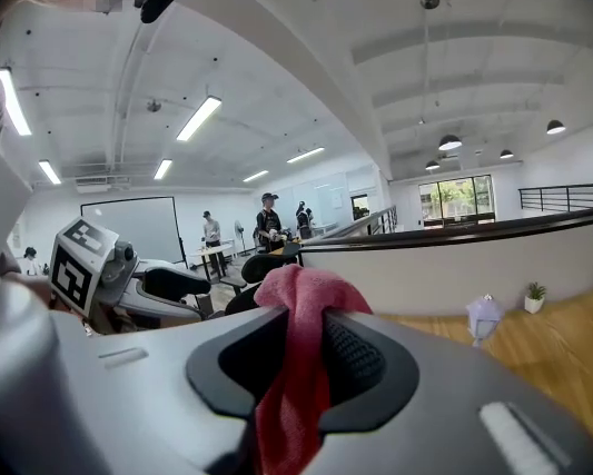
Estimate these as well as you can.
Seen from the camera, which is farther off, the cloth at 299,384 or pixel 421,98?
pixel 421,98

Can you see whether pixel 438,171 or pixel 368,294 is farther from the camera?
pixel 438,171

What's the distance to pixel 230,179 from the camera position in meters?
approximately 6.25 meters

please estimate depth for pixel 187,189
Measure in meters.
approximately 5.12 meters

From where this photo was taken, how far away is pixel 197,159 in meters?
approximately 4.88 meters

